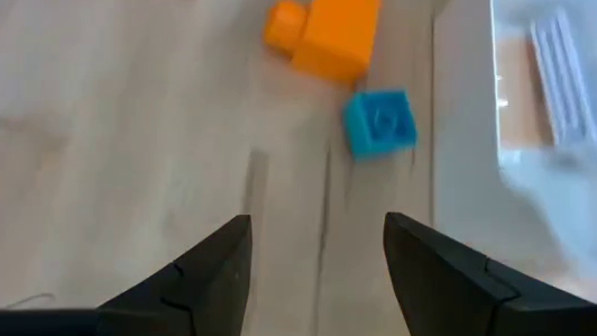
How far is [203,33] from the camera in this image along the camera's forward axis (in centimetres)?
20.7

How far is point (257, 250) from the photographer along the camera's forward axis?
0.185 meters

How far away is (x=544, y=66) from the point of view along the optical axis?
231mm

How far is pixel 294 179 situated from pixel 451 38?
0.134 meters

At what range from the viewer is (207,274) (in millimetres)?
68

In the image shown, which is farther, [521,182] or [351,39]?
[521,182]

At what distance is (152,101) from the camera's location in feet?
0.618

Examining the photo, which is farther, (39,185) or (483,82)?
(483,82)

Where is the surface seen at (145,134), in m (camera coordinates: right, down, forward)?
(-0.078, -0.017, 0.183)

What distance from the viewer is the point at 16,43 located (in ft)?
0.577

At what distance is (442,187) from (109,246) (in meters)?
0.179

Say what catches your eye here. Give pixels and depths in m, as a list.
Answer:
- small blue block [379,120]: 0.201 m
- orange block [332,18]: 0.196 m

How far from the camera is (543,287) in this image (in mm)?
64

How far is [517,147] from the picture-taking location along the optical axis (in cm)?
22.1

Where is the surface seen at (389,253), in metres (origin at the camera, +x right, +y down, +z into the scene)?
(0.025, 0.023, 0.101)

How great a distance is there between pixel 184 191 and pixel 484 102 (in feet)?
0.520

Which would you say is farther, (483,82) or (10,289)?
(483,82)

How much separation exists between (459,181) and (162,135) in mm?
159
